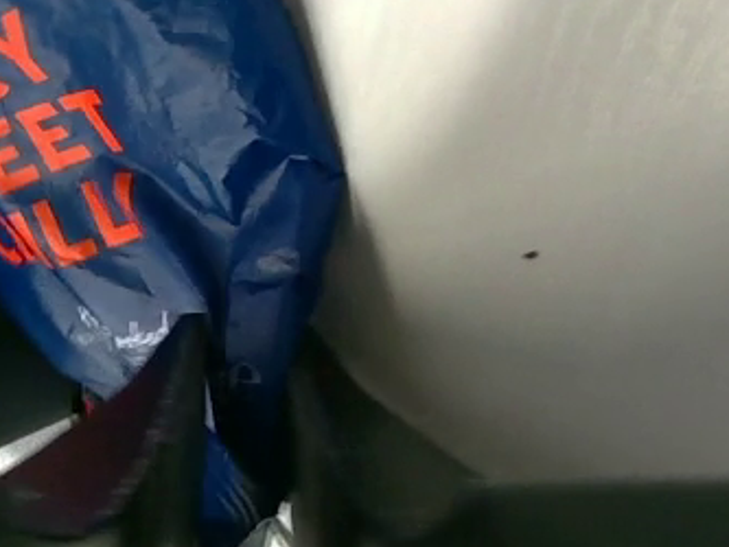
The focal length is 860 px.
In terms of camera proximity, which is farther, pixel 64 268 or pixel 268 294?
pixel 64 268

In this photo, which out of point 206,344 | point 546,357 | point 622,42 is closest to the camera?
point 622,42

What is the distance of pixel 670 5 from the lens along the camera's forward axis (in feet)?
0.24

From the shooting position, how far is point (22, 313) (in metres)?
0.17

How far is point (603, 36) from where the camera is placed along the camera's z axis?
0.266 ft

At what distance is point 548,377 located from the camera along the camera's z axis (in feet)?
0.34

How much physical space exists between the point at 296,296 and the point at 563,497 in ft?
0.29

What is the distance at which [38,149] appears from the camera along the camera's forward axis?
134 millimetres

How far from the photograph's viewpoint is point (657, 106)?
0.08m

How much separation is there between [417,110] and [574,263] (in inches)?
1.06

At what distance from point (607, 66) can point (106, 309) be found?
0.10 metres

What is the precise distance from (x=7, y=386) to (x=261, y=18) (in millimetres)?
153

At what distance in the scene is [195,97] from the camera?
0.11 meters

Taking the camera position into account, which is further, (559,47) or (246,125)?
(246,125)

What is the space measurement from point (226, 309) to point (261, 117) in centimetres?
2.9

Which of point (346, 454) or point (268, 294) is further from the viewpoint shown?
point (268, 294)

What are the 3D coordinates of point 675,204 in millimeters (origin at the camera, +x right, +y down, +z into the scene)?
(28, -6, 82)

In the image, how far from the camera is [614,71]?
81 millimetres

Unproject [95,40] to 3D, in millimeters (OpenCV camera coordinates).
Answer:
(-39, -33, 118)

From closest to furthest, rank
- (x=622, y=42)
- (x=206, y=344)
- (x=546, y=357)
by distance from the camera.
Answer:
(x=622, y=42) < (x=546, y=357) < (x=206, y=344)

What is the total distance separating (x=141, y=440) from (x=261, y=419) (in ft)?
0.13

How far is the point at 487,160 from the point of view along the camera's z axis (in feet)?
0.33

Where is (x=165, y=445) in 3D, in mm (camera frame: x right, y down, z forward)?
(-21, 18, 88)
